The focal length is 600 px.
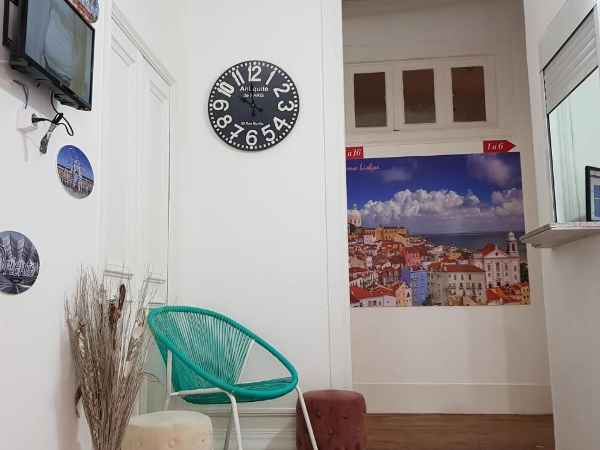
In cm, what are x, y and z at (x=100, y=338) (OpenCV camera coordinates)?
(-70, 40, 213)

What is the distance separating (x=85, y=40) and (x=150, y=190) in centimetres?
108

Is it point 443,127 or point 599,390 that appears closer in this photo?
point 599,390

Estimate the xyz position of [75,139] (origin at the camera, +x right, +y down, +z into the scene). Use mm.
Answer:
(-843, -321, 2254)

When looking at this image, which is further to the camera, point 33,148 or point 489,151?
point 489,151

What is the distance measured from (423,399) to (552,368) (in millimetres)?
1335

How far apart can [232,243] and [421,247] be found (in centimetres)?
170

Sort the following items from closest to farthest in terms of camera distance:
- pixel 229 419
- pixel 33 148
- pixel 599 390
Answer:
pixel 33 148 → pixel 599 390 → pixel 229 419

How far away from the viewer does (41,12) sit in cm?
184

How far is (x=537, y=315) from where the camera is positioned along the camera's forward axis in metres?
4.36

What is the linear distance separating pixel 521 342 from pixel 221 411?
2.29m

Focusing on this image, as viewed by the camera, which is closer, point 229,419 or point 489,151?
point 229,419

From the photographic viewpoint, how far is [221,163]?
11.7 ft

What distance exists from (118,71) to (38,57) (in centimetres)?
98

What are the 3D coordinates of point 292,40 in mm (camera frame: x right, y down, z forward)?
(-44, -1122, 3643)

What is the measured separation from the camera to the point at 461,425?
3877 millimetres

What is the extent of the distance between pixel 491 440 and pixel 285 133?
2142 mm

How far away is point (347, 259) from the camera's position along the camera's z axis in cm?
347

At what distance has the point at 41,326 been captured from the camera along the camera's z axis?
1.98 metres

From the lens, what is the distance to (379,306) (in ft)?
14.8

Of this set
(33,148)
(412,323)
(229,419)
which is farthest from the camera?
(412,323)

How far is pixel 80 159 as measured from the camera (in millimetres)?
2281

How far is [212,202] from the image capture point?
11.6 ft
